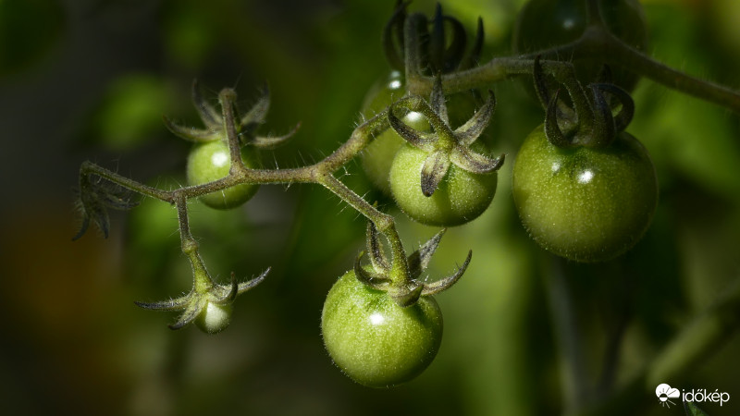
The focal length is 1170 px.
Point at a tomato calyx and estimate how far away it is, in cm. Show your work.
Location: (221, 120)
Endpoints: (163, 116), (300, 125)
Apparent size = sqrt((300 - 163)^2 + (125 - 116)^2) = 137 px
Actual size: about 2.4 cm
Depth = focal length * actual size / apparent size = 1170 * 2.4 / 137 = 20.5 cm
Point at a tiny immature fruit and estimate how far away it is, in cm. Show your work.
Location: (217, 169)
Endpoints: (195, 144), (242, 202)
Apparent size = sqrt((242 - 195)^2 + (202 - 144)^2) = 75 px
Actual size: about 1.3 cm
Depth = focal length * actual size / apparent size = 1170 * 1.3 / 75 = 20.3 cm
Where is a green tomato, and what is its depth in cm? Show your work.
Location: (585, 196)
Endpoints: (512, 185), (655, 205)
Apparent size = sqrt((655 - 512)^2 + (205 - 185)^2) = 144 px
Actual size: about 2.2 cm
Depth = focal length * actual size / apparent size = 1170 * 2.2 / 144 = 17.9 cm
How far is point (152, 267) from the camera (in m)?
0.279
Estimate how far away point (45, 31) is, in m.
0.262
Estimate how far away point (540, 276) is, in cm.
27.7
